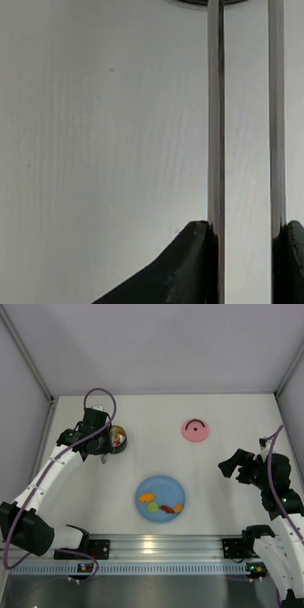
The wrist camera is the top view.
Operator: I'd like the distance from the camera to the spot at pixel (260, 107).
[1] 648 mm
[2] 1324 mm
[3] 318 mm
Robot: 3
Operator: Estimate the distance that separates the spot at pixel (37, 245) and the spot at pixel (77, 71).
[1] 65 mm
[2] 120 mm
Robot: 2
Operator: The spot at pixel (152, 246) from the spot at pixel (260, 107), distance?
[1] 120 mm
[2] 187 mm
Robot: 1
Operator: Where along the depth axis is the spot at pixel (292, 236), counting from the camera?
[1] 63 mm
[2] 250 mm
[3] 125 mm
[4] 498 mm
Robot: 3
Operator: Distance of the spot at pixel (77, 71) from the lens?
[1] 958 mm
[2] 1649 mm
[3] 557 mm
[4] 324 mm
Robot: 4
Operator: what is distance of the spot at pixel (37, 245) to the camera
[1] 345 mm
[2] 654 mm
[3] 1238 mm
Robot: 1
